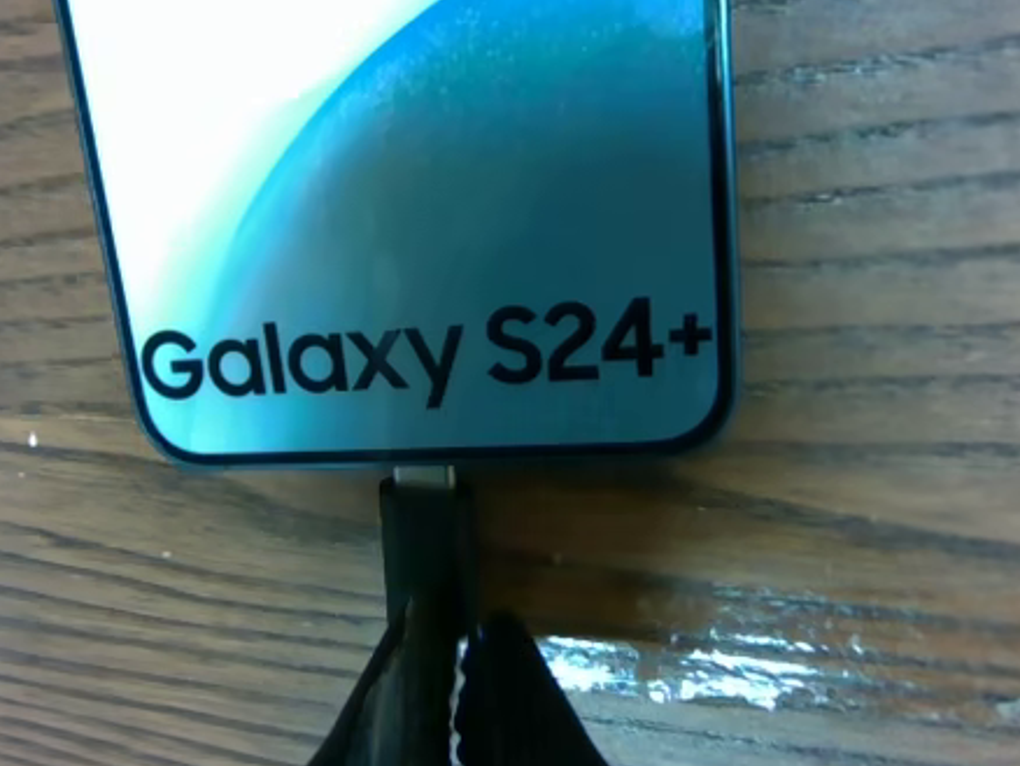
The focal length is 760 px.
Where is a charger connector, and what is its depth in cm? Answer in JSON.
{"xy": [420, 520], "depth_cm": 9.6}
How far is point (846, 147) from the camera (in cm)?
8.3
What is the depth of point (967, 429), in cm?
8.7
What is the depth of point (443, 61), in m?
0.081
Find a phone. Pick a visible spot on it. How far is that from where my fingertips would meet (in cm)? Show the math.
Where the fingertips would meet: at (476, 641), depth ≈ 9.5 cm
Phone: at (404, 182), depth ≈ 8.4 cm
Forward = object depth - fingertip depth = 8.4 - 9.5 = -1.1 cm
Right of the fingertips ≈ -0.8 cm
Down from the fingertips ≈ -5.5 cm
Distance = sqrt(forward^2 + right^2 + down^2) = sqrt((-1.1)^2 + (-0.8)^2 + (-5.5)^2) = 5.7 cm
